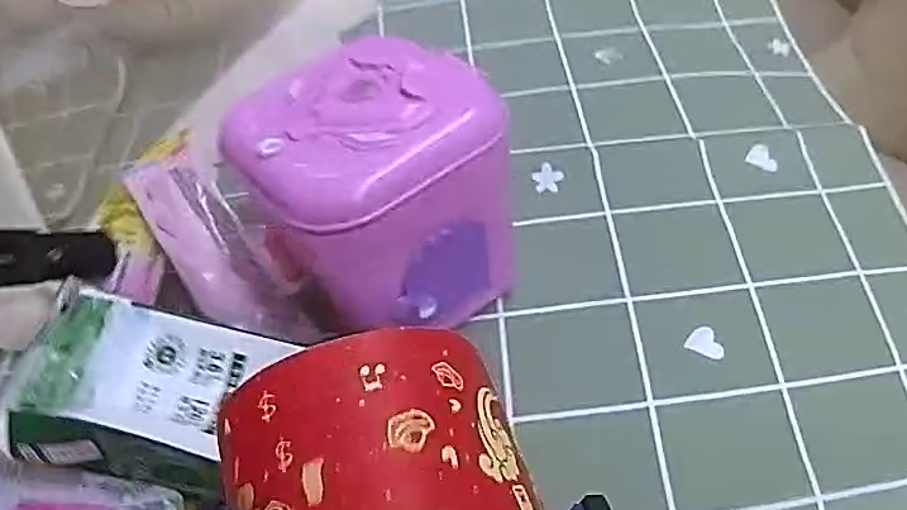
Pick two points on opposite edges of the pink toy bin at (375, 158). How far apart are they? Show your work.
Real size ≈ 10.8 cm
Opposite edges: (320, 58), (473, 315)
Size in the image = √((473 - 320)² + (315 - 58)²) = 299 px
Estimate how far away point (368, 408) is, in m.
0.12
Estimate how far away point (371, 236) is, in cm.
23.2
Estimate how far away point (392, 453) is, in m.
0.12
